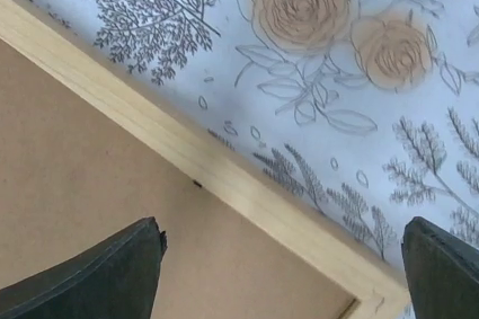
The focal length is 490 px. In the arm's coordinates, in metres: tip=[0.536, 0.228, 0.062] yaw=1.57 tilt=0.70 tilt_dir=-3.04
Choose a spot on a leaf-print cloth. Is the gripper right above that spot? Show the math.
Leaf-print cloth: at (466, 54)
Going straight down, the gripper lands at: (293, 188)
Gap right in the picture ≈ 0.068 m
Gap up in the picture ≈ 0.054 m
Picture right, in the arm's axes = (cos(yaw), sin(yaw)) = (cos(1.57), sin(1.57)) = (0.001, 1.000)
Picture up, in the arm's axes = (-sin(yaw), cos(yaw)) = (-1.000, 0.001)
Move = gap right * picture right + gap up * picture up = 0.068 * (0.001, 1.000) + 0.054 * (-1.000, 0.001) = (-0.054, 0.068) m
Target = tip + move = (0.536, 0.228) + (-0.054, 0.068) = (0.482, 0.296) m
Length of the move = sqrt((-0.054)^2 + 0.068^2) = 0.087 m
Lined up (within 0.02 m)? 0.087 >= 0.02, so no
